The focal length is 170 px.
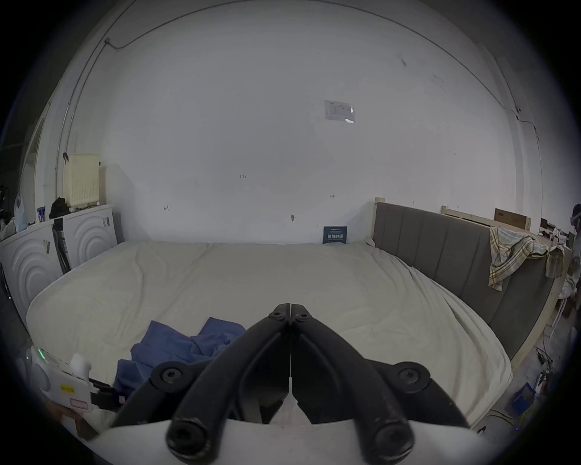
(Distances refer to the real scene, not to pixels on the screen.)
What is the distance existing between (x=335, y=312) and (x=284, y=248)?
612mm

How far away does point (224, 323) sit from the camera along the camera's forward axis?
16.56 inches

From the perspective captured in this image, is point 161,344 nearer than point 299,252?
Yes

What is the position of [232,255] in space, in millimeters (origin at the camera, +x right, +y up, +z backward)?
(-323, -124, -928)

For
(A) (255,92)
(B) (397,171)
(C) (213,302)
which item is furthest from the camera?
(B) (397,171)

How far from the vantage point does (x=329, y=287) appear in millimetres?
617

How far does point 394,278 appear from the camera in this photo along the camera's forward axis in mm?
626

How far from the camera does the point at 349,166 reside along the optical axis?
111.2cm

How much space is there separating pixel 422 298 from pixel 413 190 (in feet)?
3.497

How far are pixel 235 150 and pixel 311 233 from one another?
0.788 m

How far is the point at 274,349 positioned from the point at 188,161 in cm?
133.9

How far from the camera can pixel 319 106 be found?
0.997 metres

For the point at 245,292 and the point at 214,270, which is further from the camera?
the point at 214,270

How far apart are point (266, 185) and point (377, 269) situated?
84.2cm

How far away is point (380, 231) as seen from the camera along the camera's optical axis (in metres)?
1.021

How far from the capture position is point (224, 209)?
3.723ft

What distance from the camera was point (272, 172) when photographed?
109.8cm

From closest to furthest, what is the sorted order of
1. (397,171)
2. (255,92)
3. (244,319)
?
(244,319)
(255,92)
(397,171)

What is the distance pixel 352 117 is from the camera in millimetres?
1022

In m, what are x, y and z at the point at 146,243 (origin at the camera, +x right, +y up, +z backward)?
(-1.097, -0.081, -1.010)

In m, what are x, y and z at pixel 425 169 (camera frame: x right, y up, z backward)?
(1.179, 0.547, -1.129)

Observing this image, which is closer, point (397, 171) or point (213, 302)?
point (213, 302)

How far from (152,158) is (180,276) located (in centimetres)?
106.5
